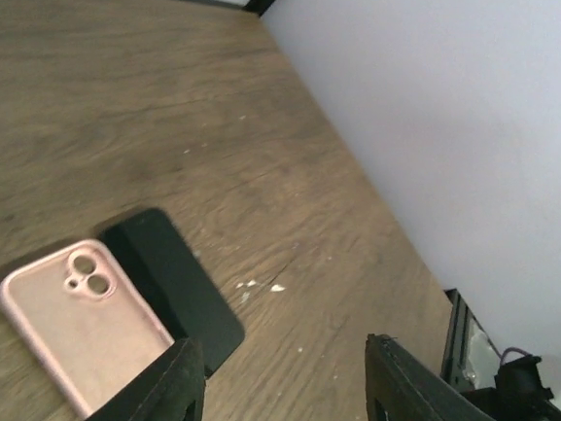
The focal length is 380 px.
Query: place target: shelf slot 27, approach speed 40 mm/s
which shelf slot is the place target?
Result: The place target is shelf slot 27.
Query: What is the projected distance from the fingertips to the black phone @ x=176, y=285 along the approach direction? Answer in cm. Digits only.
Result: 20.0
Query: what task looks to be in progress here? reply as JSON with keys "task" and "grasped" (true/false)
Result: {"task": "probably picking up or moving one of the flat items on the wood surface", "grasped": false}
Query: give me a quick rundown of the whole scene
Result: A brown wood-look surface with a pink phone case and a black, flat rectangular item lying side by side on the left. Open dark gripper fingers come in from the bottom edge, and there are a few small white bits on the surface. A plain pale wall-like surface fills the upper right, with some black gear and a cable at the lower right.
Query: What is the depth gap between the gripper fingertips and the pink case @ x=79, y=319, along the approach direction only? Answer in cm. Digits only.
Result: 13.7
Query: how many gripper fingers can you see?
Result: two fingers
